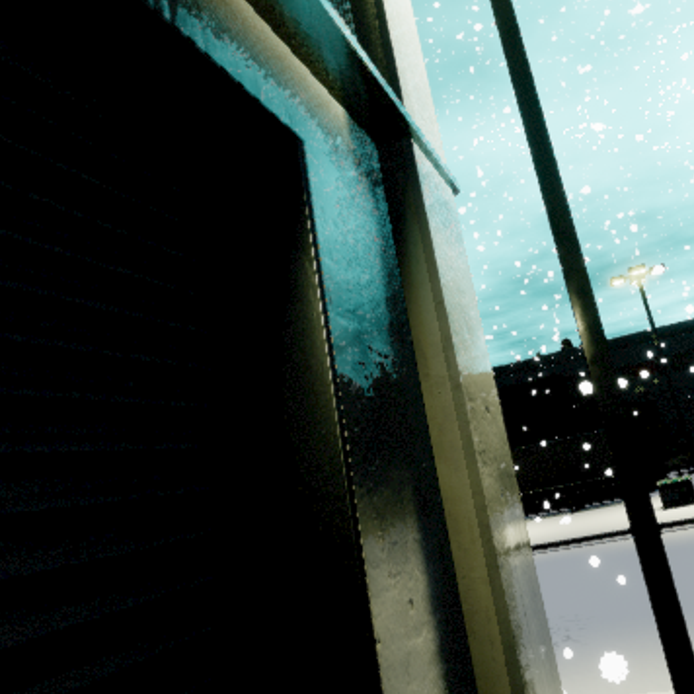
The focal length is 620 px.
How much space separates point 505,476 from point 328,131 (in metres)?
2.24

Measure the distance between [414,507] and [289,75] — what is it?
201 cm

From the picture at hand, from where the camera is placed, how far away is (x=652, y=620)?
11167mm

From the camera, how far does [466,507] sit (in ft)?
10.4

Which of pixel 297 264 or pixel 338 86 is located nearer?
pixel 297 264

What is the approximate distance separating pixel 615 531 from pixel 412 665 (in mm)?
21637

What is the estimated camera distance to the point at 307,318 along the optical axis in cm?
252

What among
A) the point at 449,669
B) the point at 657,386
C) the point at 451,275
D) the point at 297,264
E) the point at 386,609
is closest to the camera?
the point at 386,609

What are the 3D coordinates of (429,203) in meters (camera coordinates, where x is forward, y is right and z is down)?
(3.68, 0.52, -0.87)

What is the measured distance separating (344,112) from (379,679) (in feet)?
8.56

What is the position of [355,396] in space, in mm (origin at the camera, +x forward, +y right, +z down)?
(2580, 54, 191)

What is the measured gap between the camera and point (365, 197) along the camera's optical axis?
3280mm

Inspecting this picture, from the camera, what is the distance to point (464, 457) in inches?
127

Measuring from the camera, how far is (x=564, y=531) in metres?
24.6

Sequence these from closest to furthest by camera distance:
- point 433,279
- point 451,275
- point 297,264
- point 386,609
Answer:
point 386,609 → point 297,264 → point 433,279 → point 451,275

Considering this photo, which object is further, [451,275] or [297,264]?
[451,275]

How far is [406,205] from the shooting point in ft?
11.7

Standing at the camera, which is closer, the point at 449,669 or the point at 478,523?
the point at 449,669

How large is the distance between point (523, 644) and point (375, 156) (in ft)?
8.99

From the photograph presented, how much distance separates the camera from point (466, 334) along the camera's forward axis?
3729 mm

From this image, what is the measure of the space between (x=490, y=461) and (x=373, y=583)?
136 cm

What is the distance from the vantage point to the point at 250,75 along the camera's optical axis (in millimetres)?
2385

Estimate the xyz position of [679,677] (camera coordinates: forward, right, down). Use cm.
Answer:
(388, 211, 207)
